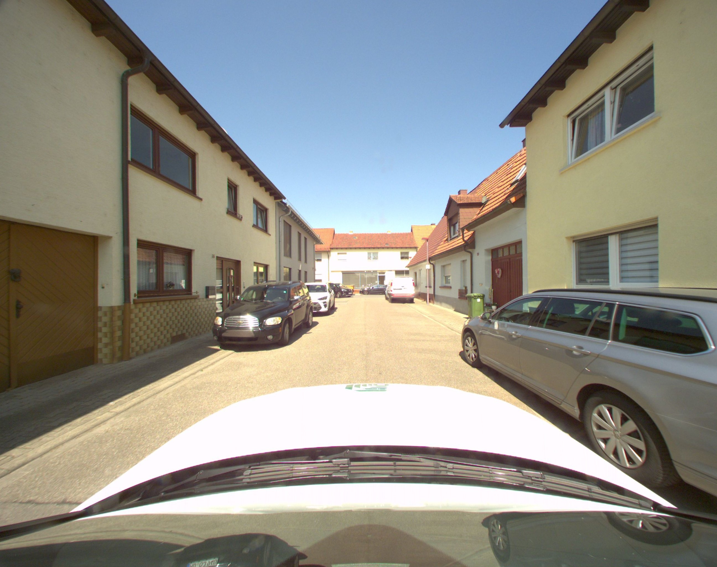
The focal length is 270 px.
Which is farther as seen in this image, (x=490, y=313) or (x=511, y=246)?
(x=511, y=246)

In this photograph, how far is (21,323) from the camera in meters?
4.09

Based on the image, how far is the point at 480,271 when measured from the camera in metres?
11.2

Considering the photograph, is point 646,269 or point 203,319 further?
point 203,319

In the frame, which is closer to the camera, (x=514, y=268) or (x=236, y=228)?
(x=514, y=268)

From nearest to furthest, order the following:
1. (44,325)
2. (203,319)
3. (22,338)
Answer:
(22,338) → (44,325) → (203,319)

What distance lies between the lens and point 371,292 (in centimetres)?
3551

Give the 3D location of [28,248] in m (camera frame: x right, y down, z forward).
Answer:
(-5.23, -0.51, 4.19)

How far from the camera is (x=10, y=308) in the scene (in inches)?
155

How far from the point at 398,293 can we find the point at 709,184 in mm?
16407

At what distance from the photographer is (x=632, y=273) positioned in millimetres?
5148

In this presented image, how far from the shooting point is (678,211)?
4.12m

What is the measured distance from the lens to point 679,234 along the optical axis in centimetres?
413

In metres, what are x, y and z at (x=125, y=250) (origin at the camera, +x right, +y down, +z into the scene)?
(-4.85, -0.64, 5.48)

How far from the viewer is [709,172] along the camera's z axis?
3.74 meters

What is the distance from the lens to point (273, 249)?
14530 millimetres

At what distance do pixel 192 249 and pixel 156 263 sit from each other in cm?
118

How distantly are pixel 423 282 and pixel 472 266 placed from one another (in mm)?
9920

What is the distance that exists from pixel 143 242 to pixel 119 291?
131cm

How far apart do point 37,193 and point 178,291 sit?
3678mm

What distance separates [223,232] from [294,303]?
4.19 m

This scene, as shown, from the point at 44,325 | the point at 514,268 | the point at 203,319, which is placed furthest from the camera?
the point at 514,268

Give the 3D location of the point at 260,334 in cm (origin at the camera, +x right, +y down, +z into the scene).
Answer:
(-233, 118, 610)
